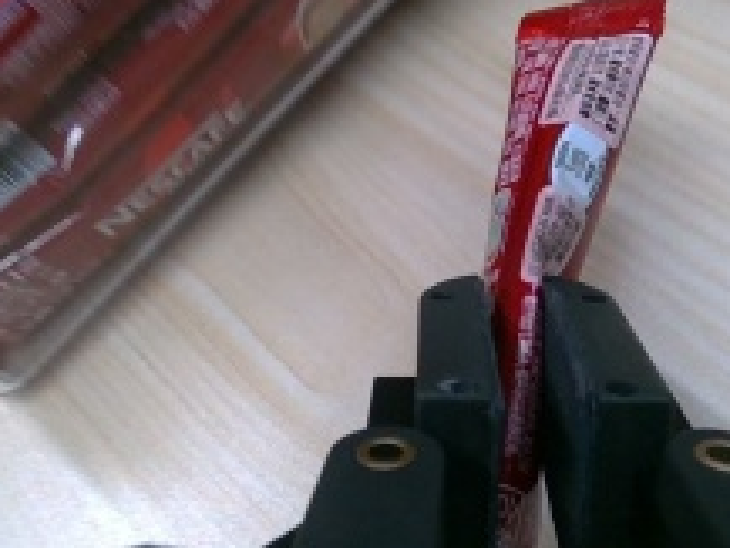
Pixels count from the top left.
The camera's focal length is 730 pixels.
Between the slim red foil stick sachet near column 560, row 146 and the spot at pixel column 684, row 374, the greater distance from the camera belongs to the spot at pixel column 684, row 374.
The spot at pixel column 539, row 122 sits 4.0 inches from the camera.
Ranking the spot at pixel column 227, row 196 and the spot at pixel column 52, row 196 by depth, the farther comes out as the spot at pixel column 227, row 196.
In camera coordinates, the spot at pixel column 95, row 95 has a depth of 5.3 inches.
